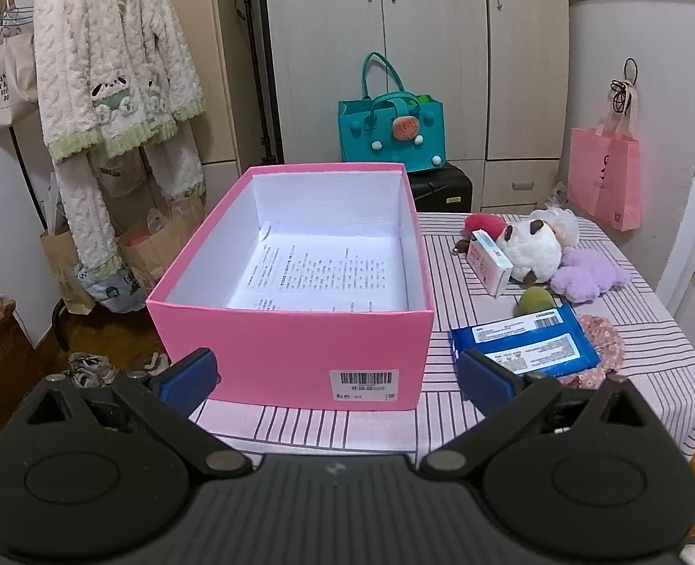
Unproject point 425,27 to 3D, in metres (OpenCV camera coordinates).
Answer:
(0.247, -0.769, 0.936)

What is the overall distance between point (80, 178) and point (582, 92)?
5.140 feet

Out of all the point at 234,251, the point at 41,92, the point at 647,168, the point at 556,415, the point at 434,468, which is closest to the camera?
the point at 434,468

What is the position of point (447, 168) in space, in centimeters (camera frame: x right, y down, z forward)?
(30.5, -34.4, 107.9)

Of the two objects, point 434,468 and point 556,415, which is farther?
point 556,415

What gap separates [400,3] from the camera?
0.886 meters

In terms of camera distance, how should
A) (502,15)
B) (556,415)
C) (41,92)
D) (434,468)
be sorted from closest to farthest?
1. (434,468)
2. (556,415)
3. (41,92)
4. (502,15)

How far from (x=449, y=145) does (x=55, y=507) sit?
1.302m

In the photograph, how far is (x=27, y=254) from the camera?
3.349 ft

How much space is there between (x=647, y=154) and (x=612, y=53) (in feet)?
1.198

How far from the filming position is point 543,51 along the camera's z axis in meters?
0.983

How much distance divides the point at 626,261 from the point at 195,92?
1.147 m

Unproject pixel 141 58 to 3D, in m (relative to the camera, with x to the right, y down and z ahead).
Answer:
(-0.556, -0.605, 0.772)

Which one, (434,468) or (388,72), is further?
(388,72)

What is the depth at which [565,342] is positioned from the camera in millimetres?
297

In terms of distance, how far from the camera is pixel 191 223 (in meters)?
1.127

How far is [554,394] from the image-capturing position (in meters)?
0.083

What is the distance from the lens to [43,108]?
53.6 centimetres

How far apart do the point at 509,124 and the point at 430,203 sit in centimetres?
47.4

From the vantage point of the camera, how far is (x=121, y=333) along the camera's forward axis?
4.292ft

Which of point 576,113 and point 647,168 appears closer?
point 647,168

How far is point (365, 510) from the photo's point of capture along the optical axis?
46 mm

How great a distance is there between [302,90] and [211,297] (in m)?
0.885
